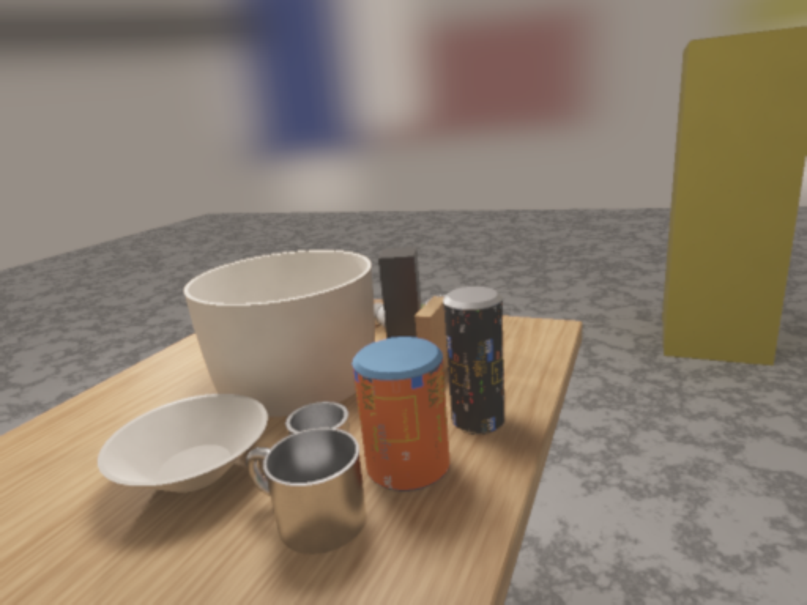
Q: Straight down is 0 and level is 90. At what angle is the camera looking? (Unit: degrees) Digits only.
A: 71
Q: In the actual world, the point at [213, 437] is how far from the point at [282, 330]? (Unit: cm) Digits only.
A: 12.3
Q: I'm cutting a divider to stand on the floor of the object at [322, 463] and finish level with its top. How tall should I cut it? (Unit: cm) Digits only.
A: 5.2
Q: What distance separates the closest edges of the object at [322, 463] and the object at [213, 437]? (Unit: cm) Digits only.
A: 1.1
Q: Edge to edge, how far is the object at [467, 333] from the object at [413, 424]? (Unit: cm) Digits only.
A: 3.0
